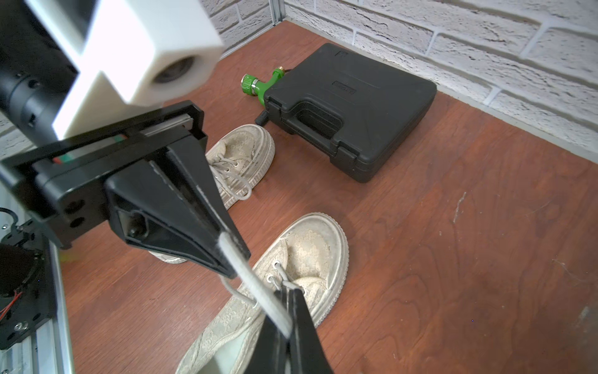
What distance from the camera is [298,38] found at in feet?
1.862

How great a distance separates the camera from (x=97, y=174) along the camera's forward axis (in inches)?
3.84

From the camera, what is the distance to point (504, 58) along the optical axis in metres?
0.328

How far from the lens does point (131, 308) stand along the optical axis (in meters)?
0.296

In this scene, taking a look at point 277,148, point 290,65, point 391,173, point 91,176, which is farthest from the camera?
point 290,65

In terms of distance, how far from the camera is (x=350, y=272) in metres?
0.273

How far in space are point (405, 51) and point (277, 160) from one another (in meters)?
0.357

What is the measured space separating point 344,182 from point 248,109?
26.0 cm

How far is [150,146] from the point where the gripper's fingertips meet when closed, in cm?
10.7

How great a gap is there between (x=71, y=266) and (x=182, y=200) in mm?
395

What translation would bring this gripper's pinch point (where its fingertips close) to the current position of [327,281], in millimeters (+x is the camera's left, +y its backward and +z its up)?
(-42, -134, -49)

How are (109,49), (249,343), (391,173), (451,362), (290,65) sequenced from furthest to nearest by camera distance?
1. (290,65)
2. (391,173)
3. (451,362)
4. (249,343)
5. (109,49)

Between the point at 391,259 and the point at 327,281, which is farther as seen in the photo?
the point at 391,259

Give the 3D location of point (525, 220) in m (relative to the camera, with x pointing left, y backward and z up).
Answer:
(-0.309, -0.273, -0.045)

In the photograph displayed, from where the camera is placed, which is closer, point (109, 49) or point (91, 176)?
point (109, 49)

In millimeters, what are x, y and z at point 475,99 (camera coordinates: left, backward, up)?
(-346, -387, 144)

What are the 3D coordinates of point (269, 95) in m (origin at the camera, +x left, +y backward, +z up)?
(0.034, -0.370, 0.145)

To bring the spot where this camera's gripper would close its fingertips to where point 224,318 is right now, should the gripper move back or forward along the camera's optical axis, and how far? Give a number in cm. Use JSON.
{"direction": "forward", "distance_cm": 12.5}

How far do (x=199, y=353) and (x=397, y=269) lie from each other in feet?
0.801

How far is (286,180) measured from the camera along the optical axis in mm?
349

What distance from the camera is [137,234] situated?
124 millimetres

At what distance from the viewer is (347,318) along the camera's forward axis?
251 mm

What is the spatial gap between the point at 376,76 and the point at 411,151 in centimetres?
13.0

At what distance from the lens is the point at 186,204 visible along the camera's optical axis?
4.43 inches

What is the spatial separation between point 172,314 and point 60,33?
0.316 m

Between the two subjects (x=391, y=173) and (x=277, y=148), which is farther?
(x=277, y=148)

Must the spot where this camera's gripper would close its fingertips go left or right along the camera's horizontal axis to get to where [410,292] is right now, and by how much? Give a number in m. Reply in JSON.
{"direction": "right", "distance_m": 0.147}
